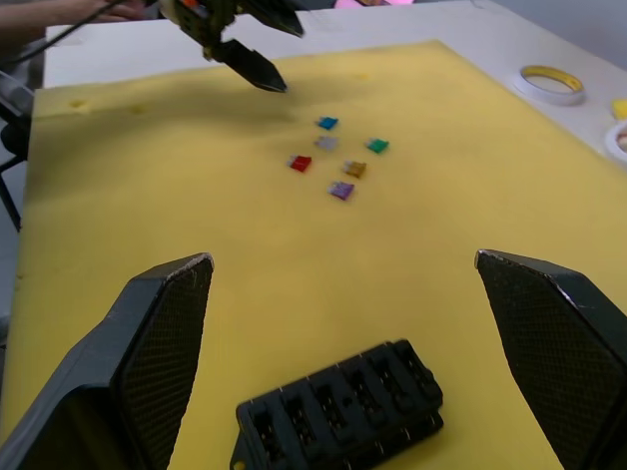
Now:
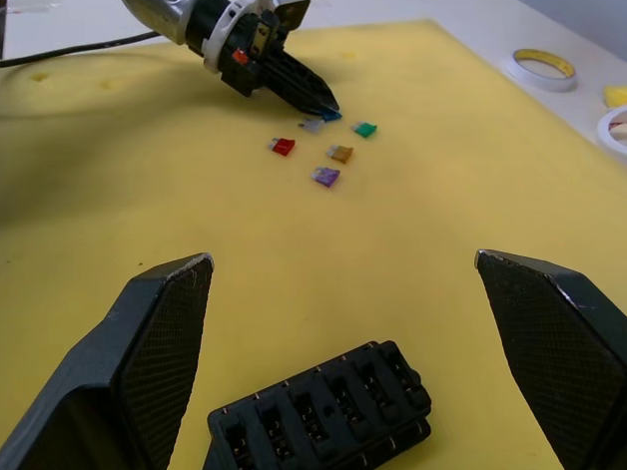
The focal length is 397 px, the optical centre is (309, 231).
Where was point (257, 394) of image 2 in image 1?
[281, 388]
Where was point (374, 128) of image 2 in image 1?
[386, 144]
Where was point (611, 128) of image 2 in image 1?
[619, 139]
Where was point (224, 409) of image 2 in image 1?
[251, 401]
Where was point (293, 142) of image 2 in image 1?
[309, 159]
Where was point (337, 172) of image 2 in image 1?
[352, 186]
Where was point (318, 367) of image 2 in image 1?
[338, 365]
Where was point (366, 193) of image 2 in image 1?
[380, 205]
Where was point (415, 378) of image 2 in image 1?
[428, 374]
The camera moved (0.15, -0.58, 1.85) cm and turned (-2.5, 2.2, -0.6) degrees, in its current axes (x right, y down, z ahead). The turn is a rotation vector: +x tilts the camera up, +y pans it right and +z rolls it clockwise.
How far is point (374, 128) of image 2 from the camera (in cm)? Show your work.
In image 1: (386, 144)
Lens distortion: small
With the camera's turn undone = (386, 144) rotated by (2.5, -2.2, 0.6) degrees = (372, 127)
Parallax in x = 372 - 374 = -2 px, too small to triangulate
Estimated depth ≈ 35.7 cm
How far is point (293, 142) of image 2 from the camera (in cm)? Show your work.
In image 1: (309, 159)
Lens distortion: small
With the camera's turn undone = (309, 159) rotated by (2.5, -2.2, 0.6) degrees = (295, 141)
Parallax in x = 295 - 293 = 2 px, too small to triangulate
Estimated depth ≈ 32.8 cm
